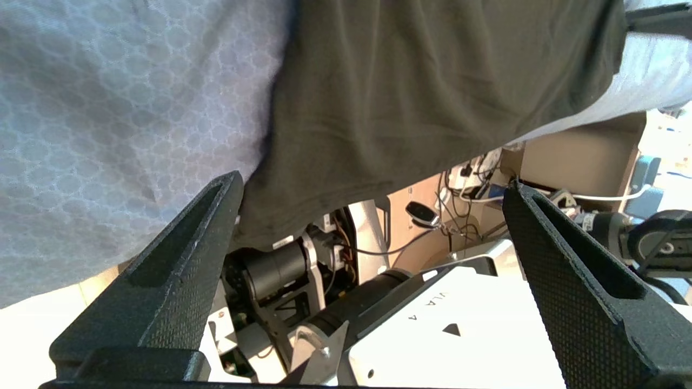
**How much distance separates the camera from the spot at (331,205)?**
23.3 centimeters, roughly.

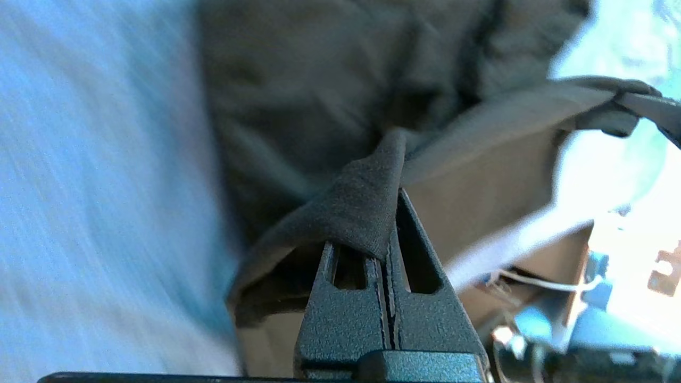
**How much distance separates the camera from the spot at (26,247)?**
14.3 centimeters, roughly.

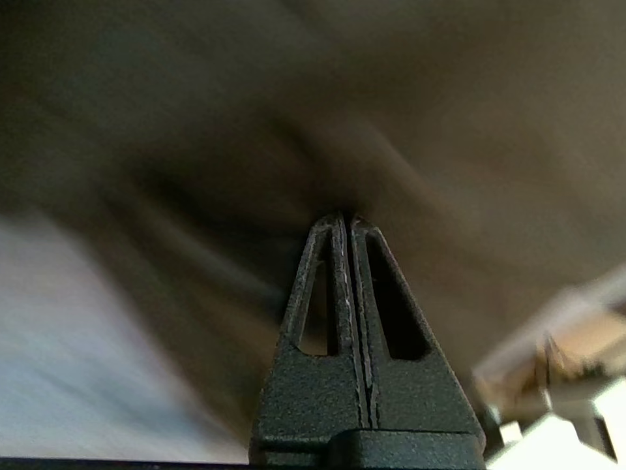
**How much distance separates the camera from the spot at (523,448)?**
40.8 centimeters, roughly.

